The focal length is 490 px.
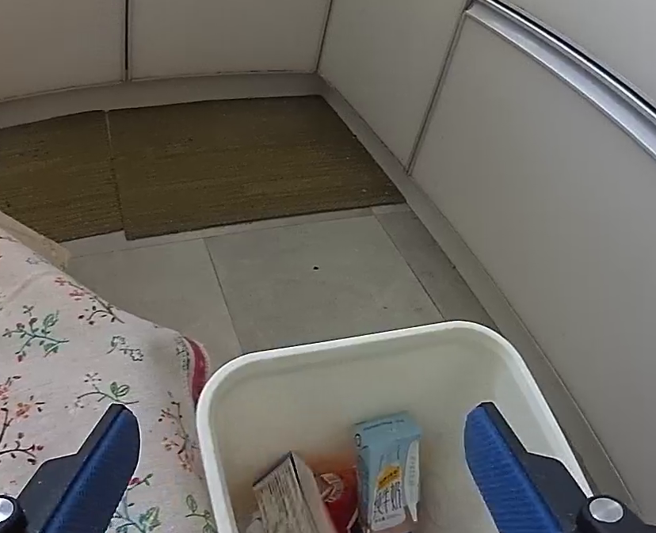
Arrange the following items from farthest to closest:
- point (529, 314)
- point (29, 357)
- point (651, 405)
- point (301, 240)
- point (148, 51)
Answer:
point (148, 51) > point (301, 240) > point (529, 314) > point (651, 405) > point (29, 357)

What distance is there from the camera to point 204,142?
0.882m

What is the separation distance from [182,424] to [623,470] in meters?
0.493

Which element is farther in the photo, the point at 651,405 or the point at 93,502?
the point at 651,405

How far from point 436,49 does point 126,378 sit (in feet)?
2.018

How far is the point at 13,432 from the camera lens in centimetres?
21.5

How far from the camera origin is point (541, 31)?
47.8 centimetres

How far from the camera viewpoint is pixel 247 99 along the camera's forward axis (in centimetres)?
102.1

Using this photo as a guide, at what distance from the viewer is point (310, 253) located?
0.740 metres

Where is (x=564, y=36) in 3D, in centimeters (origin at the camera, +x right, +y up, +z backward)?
(26.4, 25.7, -45.4)

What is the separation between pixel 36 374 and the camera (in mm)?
244

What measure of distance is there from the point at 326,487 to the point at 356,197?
556 millimetres

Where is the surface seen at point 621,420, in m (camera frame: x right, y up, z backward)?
(0.334, -0.168, -0.460)

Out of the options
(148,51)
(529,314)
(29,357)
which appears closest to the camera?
(29,357)

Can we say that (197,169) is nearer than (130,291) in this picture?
No

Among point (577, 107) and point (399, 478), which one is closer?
point (399, 478)

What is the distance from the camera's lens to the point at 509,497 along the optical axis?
83 millimetres

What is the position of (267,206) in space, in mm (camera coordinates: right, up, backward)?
(-98, 99, -791)

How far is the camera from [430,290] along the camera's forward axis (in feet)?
2.422

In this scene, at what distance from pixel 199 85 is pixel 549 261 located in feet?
2.486

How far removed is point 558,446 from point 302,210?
59.4cm

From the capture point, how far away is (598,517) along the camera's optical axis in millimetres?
66

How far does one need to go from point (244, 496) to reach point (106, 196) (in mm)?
557
